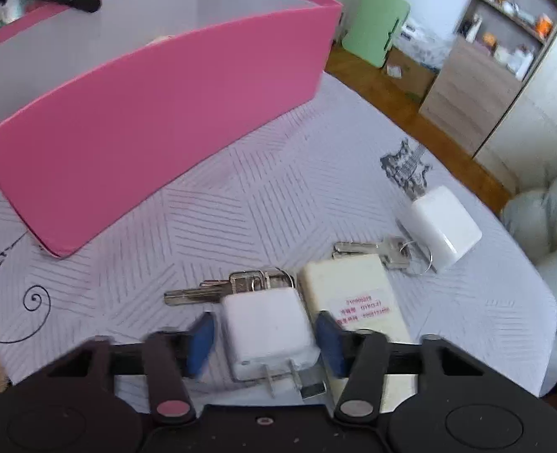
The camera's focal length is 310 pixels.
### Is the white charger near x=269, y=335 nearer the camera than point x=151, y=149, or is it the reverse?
the white charger near x=269, y=335

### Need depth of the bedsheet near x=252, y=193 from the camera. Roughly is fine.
9 inches

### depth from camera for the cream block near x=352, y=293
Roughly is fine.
7 inches

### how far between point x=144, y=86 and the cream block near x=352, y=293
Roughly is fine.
6 inches

